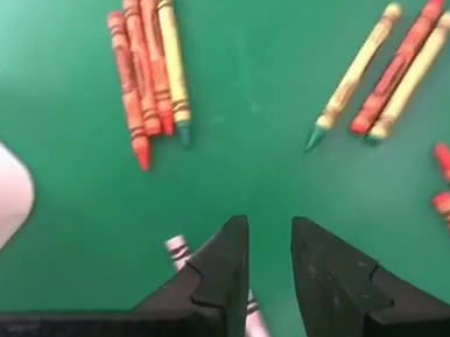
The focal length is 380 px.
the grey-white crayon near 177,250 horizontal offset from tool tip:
0.04 m left
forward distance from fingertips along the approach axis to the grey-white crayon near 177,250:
0.08 m
